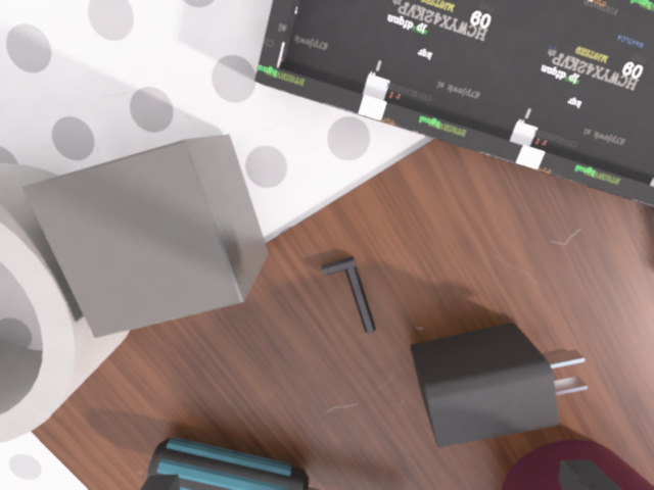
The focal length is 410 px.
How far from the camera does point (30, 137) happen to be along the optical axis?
166 mm

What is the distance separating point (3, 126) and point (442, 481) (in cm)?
25.6

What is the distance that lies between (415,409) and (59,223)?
167mm

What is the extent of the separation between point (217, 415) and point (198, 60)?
16.0cm

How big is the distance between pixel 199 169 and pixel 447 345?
0.123 meters

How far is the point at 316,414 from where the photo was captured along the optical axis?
0.655ft

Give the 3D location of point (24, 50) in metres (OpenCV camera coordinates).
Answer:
(-0.115, -0.074, 0.157)

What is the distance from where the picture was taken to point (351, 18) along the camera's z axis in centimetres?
14.7

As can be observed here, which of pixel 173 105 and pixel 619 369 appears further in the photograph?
pixel 619 369

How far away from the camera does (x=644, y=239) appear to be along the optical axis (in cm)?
17.1

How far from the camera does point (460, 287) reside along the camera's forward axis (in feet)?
0.587

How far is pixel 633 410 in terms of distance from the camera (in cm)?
19.5

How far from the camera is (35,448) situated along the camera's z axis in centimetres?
21.1

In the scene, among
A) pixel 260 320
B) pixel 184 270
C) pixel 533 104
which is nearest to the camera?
pixel 184 270

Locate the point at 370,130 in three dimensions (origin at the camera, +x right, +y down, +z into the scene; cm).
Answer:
(1.7, -4.5, 16.2)

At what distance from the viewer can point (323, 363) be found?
19.1 centimetres

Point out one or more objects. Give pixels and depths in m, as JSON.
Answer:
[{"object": "block", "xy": [153, 234], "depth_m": 0.122}, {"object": "screwdriver", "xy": [223, 469], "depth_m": 0.190}, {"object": "plug", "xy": [489, 384], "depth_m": 0.151}, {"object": "hex key", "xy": [355, 287], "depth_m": 0.175}]

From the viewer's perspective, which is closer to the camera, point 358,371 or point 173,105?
point 173,105
